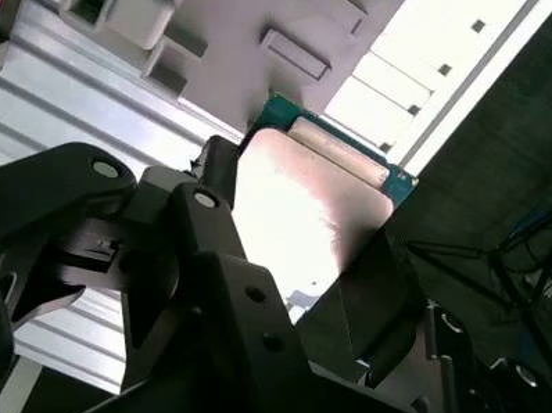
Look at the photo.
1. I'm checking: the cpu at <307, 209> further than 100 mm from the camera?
yes
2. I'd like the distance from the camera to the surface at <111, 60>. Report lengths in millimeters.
452 mm
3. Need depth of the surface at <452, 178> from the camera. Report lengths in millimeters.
1409 mm
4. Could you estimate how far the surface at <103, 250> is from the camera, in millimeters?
102 mm
